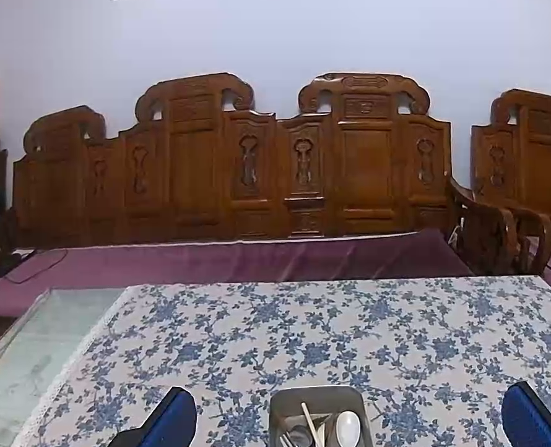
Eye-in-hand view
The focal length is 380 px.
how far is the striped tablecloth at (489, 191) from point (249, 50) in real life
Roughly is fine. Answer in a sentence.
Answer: No striped tablecloth in view, so I can't say.
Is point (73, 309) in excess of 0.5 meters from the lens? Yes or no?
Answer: yes
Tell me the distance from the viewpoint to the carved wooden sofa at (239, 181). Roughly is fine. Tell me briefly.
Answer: Around 1.5 meters.
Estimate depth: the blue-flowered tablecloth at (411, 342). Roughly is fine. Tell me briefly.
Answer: About 0.6 meters from the camera.
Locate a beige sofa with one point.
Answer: I can't see the beige sofa here.
